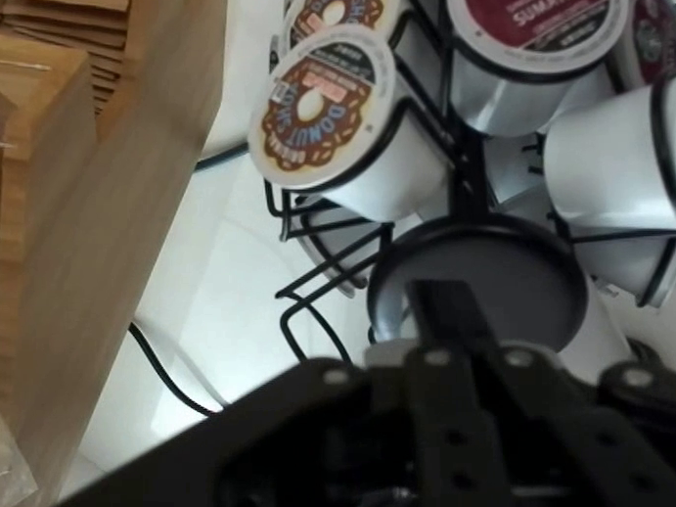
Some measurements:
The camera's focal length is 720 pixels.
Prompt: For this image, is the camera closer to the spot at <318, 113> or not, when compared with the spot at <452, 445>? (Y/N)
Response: N.

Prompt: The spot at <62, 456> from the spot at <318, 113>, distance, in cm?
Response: 20.8 centimeters.

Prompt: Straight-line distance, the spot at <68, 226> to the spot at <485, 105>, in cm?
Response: 15.8 centimeters.

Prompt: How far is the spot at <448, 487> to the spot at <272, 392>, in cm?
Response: 3.7 centimeters.

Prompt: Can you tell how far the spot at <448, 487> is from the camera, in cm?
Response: 8.8 centimeters.

